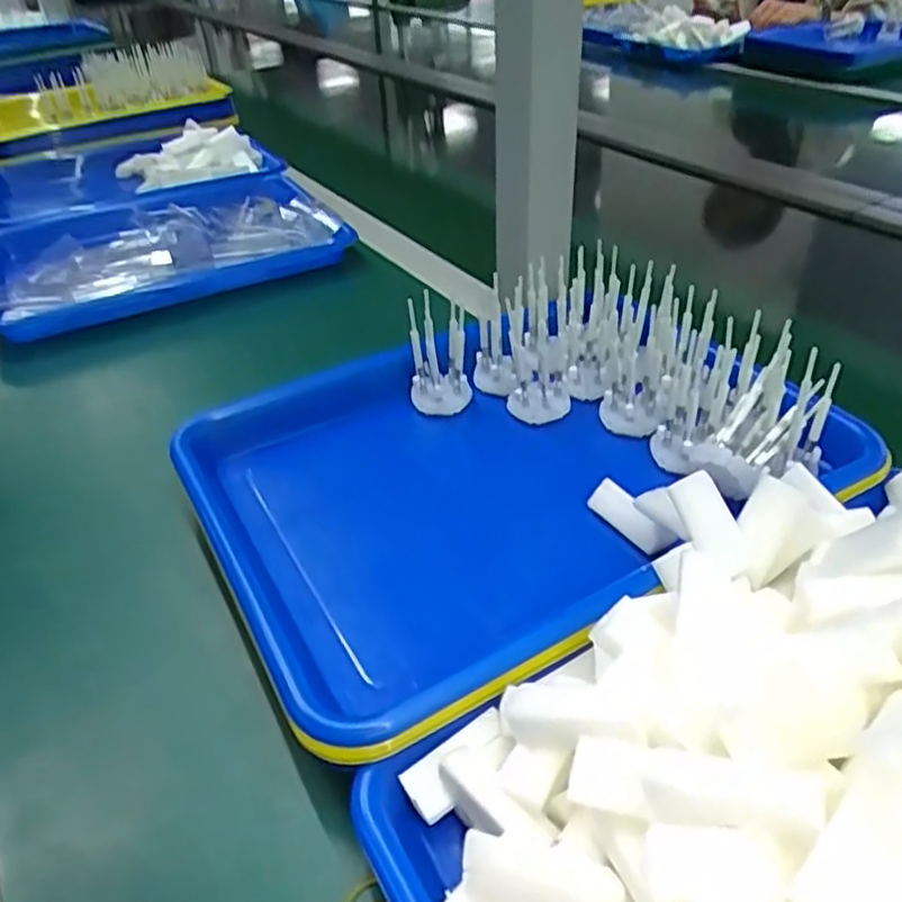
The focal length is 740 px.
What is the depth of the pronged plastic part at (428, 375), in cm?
45.8
